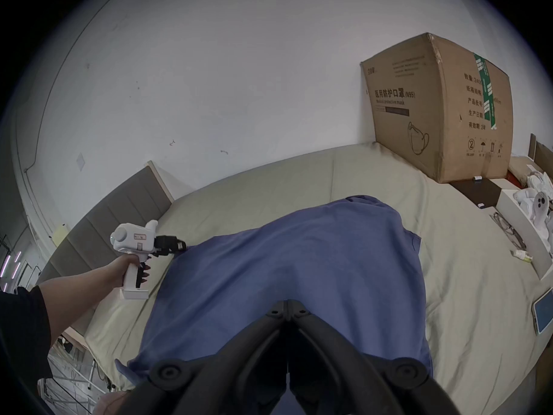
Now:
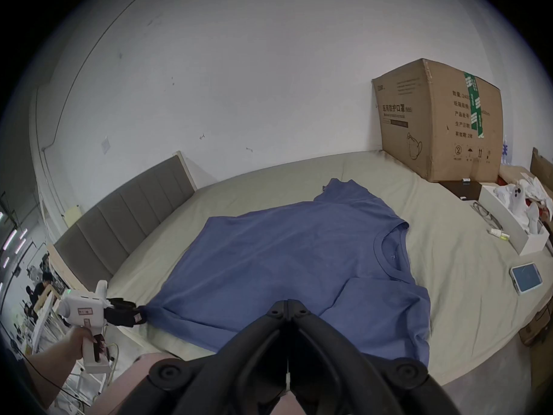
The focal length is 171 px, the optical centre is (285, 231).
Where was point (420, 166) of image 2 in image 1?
[427, 163]
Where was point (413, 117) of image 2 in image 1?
[415, 104]
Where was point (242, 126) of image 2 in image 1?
[214, 126]
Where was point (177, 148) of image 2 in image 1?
[148, 158]
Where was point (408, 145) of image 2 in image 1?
[409, 137]
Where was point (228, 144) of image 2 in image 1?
[201, 148]
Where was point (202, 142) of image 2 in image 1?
[173, 149]
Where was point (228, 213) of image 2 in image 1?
[198, 238]
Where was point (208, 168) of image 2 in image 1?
[182, 176]
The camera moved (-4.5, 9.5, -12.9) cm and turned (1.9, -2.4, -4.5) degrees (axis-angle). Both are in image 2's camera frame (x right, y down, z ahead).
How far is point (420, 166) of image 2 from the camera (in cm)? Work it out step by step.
In image 1: (427, 163)
Lens distortion: too large to triangulate
Depth ≈ 56.1 cm
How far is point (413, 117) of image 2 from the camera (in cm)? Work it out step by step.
In image 1: (415, 104)
Lens distortion: too large to triangulate
Depth ≈ 49.2 cm
